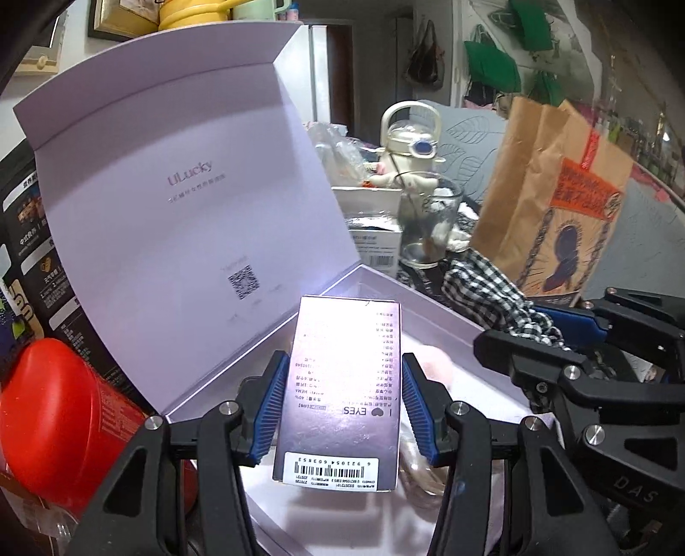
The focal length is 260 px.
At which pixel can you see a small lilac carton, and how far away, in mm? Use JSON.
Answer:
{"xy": [343, 389], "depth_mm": 105}

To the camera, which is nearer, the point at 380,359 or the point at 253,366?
the point at 380,359

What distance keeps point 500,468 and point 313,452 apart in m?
0.16

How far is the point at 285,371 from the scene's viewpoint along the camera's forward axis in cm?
10.9

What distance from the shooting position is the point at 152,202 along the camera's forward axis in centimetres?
13.3

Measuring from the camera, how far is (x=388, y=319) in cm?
12.3

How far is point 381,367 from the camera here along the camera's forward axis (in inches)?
4.35

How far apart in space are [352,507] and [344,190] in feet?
0.97

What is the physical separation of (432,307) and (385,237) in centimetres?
10.1

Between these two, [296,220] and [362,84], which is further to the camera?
[362,84]

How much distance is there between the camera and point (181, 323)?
0.501 feet

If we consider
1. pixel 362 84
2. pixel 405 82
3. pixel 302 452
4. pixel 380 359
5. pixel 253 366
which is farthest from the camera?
pixel 362 84

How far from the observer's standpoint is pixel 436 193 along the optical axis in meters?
0.34

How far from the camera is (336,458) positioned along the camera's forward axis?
3.48 inches

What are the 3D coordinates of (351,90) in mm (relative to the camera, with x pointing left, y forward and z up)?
(-142, 2847, 2733)

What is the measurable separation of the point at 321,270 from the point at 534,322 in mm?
170

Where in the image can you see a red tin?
(56,419)

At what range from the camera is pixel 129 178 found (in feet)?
0.39

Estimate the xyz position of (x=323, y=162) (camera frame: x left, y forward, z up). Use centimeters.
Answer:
(2.2, 30.3, 15.9)
